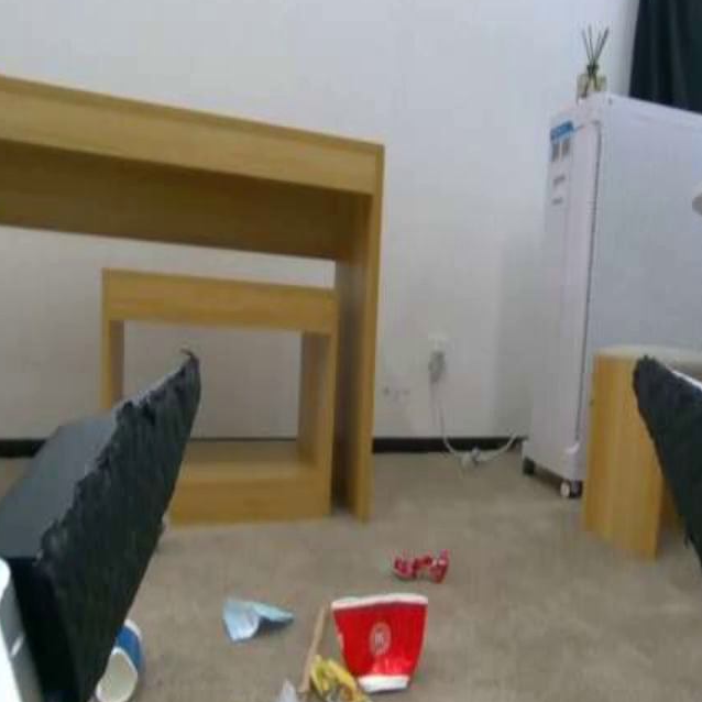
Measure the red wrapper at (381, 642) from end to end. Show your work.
True span: about 13.8 cm
Edges: (340, 647), (422, 639)
Span in pixels = sqrt((422 - 340)^2 + (647 - 639)^2) = 82 px
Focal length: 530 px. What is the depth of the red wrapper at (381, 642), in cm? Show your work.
Depth = focal length * true span / span in pixels = 530 * 13.8 / 82 = 89.2 cm
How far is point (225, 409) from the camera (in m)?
1.956
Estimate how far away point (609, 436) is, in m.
1.502
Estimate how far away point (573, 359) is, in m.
1.810
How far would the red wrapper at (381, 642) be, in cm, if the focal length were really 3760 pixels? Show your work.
Depth = focal length * true span / span in pixels = 3760 * 13.8 / 82 = 632.8 cm
